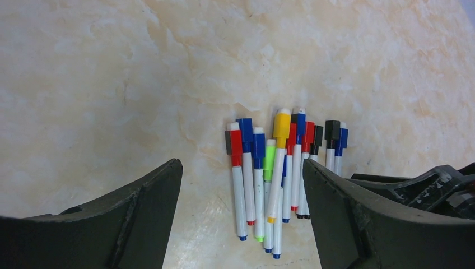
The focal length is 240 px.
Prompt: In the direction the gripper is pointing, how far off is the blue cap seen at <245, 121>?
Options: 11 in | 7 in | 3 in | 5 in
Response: 3 in

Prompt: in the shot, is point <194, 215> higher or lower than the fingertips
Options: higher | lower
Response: lower

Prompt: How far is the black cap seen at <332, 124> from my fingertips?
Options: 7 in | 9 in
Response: 7 in

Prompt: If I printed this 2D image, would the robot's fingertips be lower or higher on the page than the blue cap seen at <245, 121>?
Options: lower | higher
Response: lower

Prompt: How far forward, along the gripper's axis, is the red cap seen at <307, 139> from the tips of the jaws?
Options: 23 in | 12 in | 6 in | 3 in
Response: 3 in

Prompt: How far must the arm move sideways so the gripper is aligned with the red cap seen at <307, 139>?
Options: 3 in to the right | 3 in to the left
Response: 3 in to the right

